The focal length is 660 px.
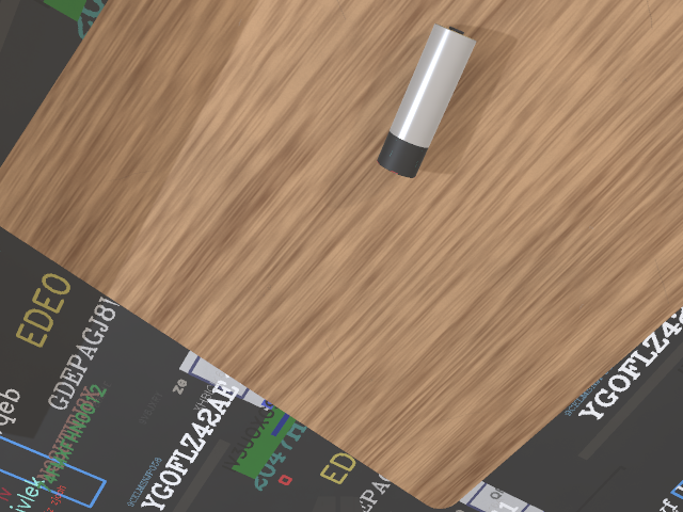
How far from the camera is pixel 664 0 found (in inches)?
12.14

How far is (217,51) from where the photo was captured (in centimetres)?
31.4

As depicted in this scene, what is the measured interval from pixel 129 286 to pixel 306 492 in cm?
17.6

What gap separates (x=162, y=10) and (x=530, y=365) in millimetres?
278

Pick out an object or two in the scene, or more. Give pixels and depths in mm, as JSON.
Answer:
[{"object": "battery", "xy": [426, 100], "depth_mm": 304}]

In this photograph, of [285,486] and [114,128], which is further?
[285,486]

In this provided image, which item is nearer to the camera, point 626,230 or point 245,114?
point 245,114

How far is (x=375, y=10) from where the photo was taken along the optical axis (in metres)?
0.308

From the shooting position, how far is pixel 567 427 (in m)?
0.406

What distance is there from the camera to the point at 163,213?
1.136ft

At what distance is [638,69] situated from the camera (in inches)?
12.62

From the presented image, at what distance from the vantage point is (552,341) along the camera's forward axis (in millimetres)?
381

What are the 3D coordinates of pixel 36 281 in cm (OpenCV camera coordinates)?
(-16.8, 1.4, 36.1)

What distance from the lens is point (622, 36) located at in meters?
0.314

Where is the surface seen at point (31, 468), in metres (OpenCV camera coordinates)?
(-0.195, 0.134, 0.412)

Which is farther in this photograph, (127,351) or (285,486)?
(285,486)

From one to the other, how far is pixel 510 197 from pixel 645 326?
0.116 m

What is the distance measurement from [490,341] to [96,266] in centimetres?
22.6
